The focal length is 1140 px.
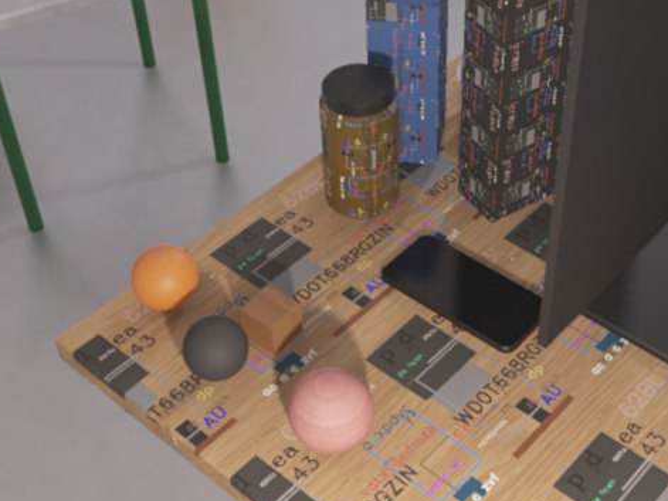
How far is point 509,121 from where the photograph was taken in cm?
105.3

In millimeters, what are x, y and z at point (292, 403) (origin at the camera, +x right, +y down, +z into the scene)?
(-32, 122, 923)

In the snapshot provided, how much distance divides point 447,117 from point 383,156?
0.19 metres

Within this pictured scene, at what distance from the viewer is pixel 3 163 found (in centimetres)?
233.4

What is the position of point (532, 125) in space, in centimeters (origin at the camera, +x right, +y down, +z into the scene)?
(18.9, -11.9, 107.5)

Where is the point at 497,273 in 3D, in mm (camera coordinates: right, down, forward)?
(154, 22, 1075)

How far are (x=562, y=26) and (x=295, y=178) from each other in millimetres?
333

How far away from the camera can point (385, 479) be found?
3.048ft

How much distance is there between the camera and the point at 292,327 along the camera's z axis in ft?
3.38

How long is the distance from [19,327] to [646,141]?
144.3 cm

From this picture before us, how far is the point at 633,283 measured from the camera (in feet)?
3.46

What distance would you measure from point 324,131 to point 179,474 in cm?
85.8

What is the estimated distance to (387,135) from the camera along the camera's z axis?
1081mm

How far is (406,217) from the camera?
3.766 feet

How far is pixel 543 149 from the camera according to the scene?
1108 mm

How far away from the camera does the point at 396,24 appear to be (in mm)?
1091
